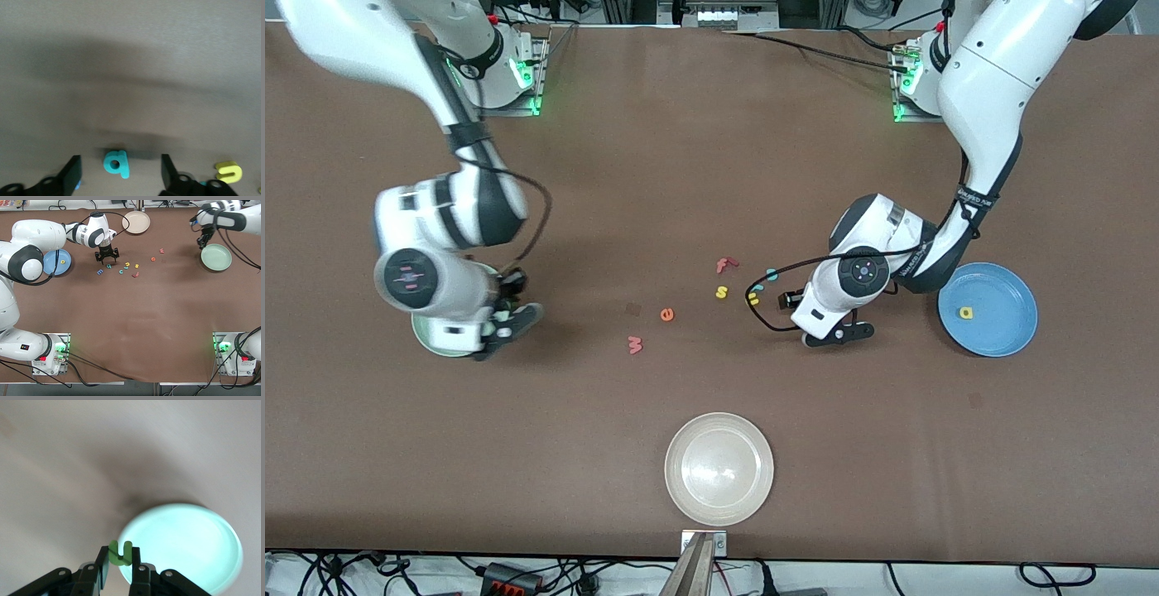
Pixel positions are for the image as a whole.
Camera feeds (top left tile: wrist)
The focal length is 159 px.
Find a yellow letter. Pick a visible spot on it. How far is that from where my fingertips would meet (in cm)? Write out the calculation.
Where the fingertips would meet: at (121, 159), depth ≈ 16.4 cm
Yellow letter: at (228, 171), depth ≈ 16.7 cm
Ahead = object depth - fingertip depth = 16.7 - 16.4 = 0.3 cm
Right of the fingertips ≈ 11.4 cm
Down from the fingertips ≈ 1.5 cm
Distance = √(ahead² + right² + down²) = √(0.3² + 11.4² + 1.5²) = 11.5 cm
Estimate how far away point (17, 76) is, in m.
0.142
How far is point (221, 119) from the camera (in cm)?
15.5
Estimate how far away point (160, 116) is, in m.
0.154
